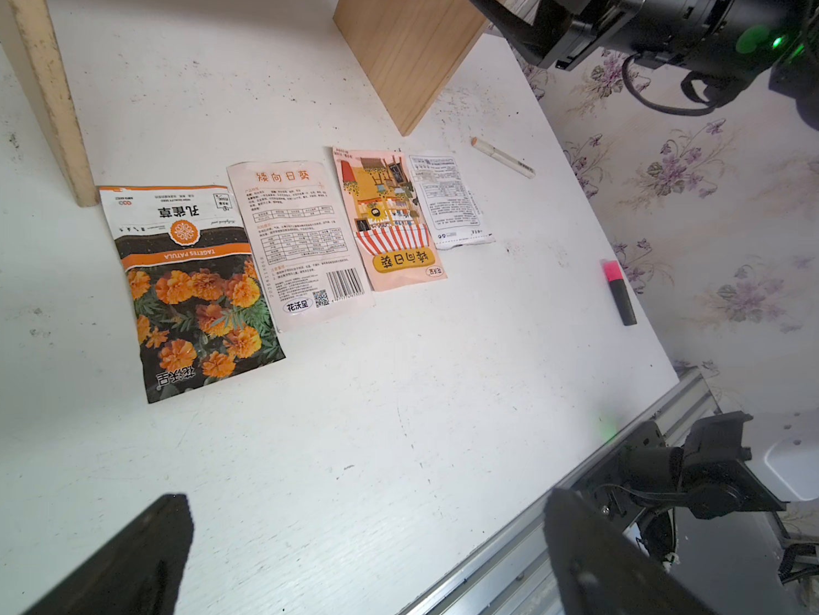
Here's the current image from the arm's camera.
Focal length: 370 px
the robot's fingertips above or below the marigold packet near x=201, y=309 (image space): below
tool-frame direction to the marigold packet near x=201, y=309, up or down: down
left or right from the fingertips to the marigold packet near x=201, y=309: left
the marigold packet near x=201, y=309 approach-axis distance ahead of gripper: 21.9 centimeters
